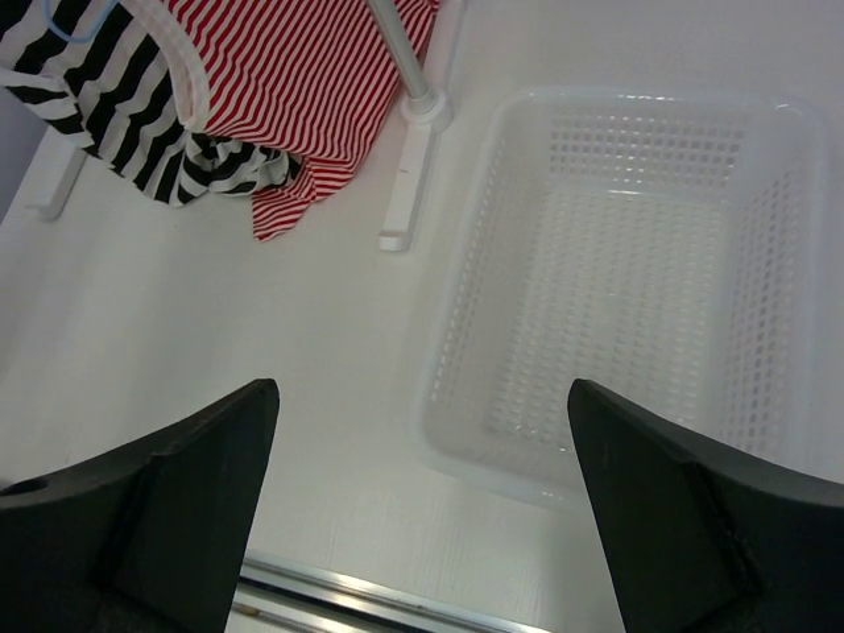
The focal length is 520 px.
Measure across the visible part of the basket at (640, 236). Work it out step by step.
Physical size ≈ 26.0 cm
Edges: (446, 284), (812, 313)
Apparent size = √((812 - 446)² + (313 - 284)²) = 367 px
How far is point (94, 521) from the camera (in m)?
0.068
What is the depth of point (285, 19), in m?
0.471
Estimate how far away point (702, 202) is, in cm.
48.9
